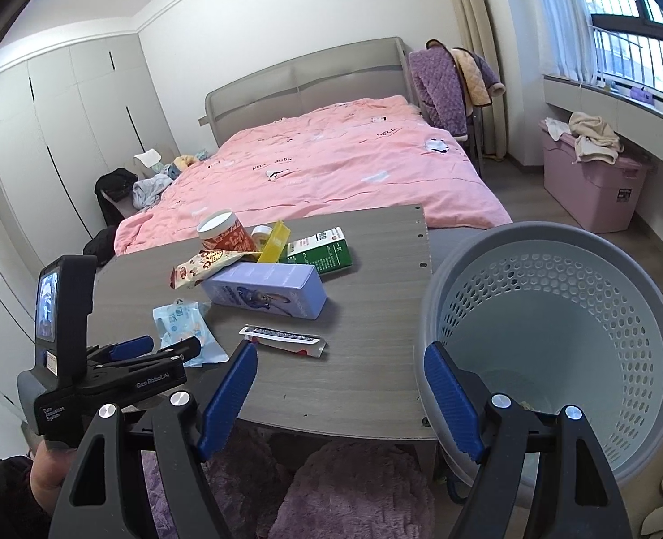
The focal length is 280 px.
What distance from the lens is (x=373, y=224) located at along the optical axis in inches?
14.28

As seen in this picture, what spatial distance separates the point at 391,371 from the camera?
0.645 ft

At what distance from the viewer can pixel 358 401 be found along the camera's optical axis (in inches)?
7.25

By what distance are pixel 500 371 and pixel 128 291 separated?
2.199 feet

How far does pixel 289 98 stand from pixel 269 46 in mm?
609

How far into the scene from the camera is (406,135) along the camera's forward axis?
2.968ft

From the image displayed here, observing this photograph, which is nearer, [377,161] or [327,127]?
[377,161]

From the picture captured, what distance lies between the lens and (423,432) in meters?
0.152

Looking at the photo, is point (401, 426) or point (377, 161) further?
point (377, 161)

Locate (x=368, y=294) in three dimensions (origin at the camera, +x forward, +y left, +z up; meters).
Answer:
(0.268, -0.036, -0.024)

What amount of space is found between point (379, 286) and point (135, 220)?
1344 mm

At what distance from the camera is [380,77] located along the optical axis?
5.862ft

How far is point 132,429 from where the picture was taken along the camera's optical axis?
0.058 m

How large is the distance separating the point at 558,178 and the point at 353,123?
128.2 cm

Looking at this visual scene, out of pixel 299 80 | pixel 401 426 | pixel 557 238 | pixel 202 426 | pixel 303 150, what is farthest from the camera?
pixel 299 80

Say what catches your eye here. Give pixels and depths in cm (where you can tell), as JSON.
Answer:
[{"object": "grey perforated bin", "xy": [561, 331], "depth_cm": 25.3}, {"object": "purple rug", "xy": [341, 502], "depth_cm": 19.8}, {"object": "pink bed", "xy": [341, 166], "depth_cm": 82.4}, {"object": "pink storage box", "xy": [592, 183]}, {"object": "packet", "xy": [184, 331], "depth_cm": 24.4}]

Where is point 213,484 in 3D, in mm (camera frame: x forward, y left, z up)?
(218, 136, -240)

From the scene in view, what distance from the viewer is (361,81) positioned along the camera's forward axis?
183.8 cm
